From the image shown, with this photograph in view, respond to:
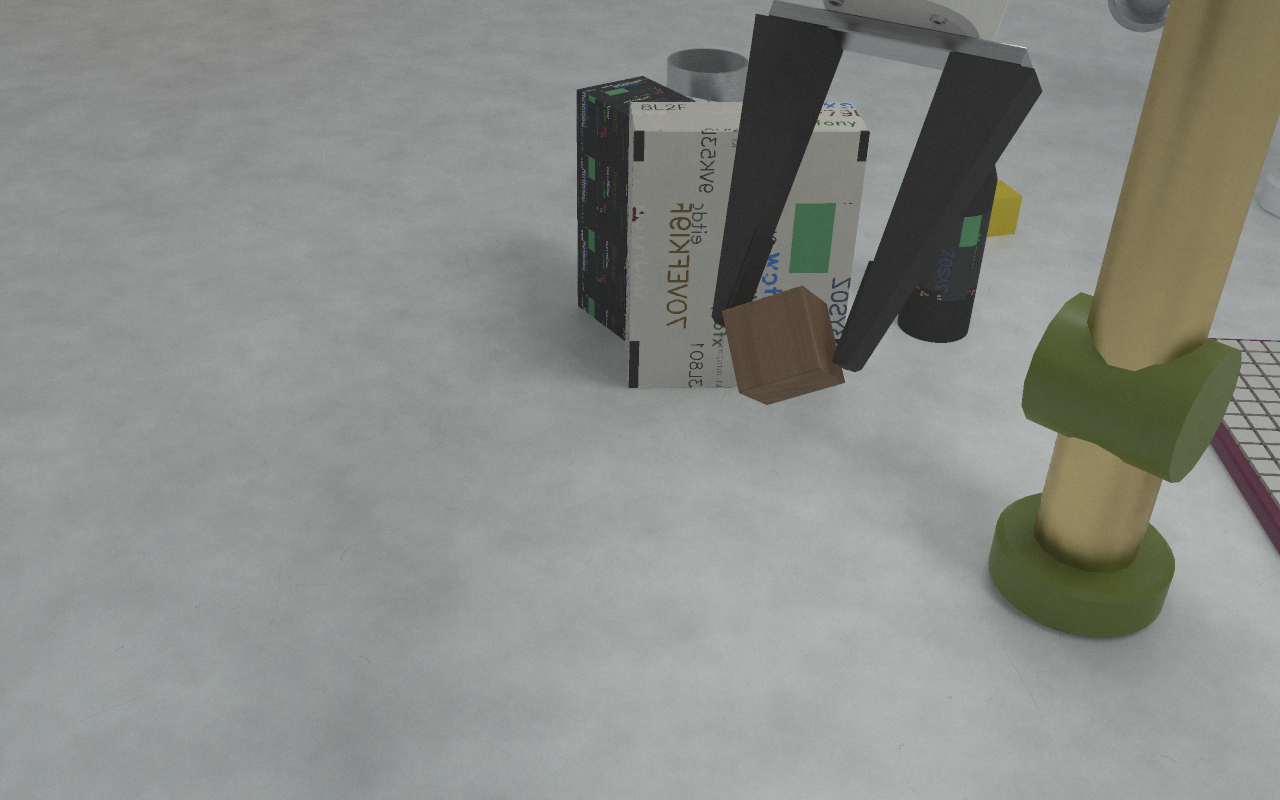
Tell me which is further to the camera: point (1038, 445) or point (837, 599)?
point (1038, 445)

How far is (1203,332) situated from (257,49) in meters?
1.36

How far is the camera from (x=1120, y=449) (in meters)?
0.67

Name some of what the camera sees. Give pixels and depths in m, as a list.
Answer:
- box [691, 231]: 0.880 m

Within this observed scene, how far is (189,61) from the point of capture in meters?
1.59

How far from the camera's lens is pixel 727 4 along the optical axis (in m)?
1.88

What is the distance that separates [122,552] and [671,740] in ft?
1.24

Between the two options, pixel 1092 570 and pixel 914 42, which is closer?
pixel 914 42

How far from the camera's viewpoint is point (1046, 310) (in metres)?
1.07

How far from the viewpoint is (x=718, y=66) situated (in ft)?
4.56

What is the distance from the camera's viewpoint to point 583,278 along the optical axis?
1.04 meters

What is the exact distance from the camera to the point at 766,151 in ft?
1.30

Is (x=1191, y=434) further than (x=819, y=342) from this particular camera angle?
Yes

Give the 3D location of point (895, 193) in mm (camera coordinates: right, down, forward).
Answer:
(269, -217, 1282)

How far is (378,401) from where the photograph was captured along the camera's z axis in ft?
3.04

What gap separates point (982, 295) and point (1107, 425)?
445mm

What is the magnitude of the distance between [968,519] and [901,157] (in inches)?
25.70

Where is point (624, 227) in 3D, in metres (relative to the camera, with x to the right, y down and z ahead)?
(-0.012, -0.136, 0.957)
